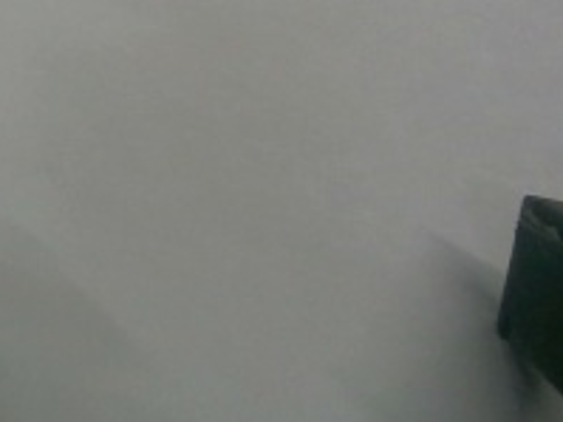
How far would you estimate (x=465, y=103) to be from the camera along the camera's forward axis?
0.127m

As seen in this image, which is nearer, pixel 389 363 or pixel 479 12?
pixel 389 363

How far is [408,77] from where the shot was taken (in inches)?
5.01

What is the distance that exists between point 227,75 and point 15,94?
0.043 meters

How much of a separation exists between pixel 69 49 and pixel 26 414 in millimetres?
69

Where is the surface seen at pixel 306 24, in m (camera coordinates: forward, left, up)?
(0.129, -0.005, 0.039)

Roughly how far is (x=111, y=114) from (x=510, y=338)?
7.8cm

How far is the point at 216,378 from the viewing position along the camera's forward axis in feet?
0.344

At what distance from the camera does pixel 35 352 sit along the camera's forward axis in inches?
3.93

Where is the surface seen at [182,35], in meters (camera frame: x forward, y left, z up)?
(0.122, 0.020, 0.036)

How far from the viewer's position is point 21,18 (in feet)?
0.385

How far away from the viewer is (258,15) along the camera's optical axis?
0.127 meters

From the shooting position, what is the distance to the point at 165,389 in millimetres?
102

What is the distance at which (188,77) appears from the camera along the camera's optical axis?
0.118 m

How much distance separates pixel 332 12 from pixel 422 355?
0.070 m

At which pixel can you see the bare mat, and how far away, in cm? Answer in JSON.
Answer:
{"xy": [199, 128], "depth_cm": 11.5}
